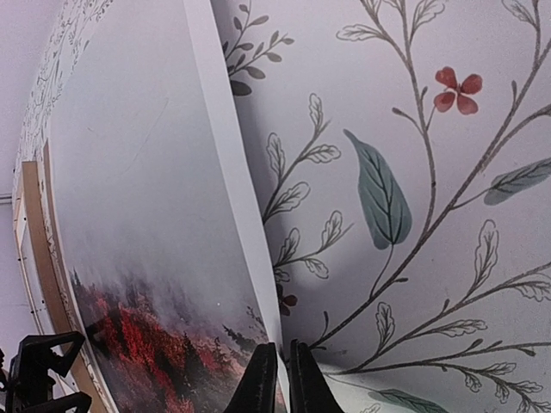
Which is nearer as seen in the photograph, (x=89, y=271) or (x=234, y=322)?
(x=234, y=322)

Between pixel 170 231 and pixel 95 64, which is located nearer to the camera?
pixel 170 231

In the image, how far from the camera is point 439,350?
70mm

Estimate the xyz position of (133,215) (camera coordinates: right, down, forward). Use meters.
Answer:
(-0.079, 0.006, 0.150)

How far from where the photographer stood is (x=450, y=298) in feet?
0.224

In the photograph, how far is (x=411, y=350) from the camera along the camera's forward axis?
0.075 metres

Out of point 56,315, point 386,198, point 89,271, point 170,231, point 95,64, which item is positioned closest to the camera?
point 386,198

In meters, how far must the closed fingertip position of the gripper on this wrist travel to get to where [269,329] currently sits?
0.012

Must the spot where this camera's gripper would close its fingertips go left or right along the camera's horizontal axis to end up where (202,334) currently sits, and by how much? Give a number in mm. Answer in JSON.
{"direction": "left", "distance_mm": 36}

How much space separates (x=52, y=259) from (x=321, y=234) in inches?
15.46

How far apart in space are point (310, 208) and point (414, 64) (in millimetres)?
53

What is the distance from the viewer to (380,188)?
7.8 cm

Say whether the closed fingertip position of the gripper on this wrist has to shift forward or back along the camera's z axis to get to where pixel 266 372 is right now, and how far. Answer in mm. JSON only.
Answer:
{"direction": "back", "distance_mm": 20}

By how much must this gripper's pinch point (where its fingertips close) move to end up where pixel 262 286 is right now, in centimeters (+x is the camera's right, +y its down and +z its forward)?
(-0.7, -2.3, 1.0)

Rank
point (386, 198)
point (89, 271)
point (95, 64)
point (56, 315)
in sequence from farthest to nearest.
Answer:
point (56, 315) > point (89, 271) > point (95, 64) > point (386, 198)

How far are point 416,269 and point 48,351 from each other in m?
0.376

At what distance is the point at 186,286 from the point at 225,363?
0.040 metres

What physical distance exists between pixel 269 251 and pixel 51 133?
1.072 feet

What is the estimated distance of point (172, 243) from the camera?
0.130 metres

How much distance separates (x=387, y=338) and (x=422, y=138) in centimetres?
5.9

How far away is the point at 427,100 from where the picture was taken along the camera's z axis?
68 millimetres

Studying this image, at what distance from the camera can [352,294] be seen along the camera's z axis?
0.085 metres

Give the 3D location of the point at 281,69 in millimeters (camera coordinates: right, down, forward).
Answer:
(1, -46, 92)

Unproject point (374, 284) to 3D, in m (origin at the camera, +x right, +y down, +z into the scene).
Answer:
(0.029, 0.023, 0.081)

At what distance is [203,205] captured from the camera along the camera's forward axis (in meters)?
0.115

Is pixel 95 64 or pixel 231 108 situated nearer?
pixel 231 108

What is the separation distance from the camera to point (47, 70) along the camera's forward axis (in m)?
0.295
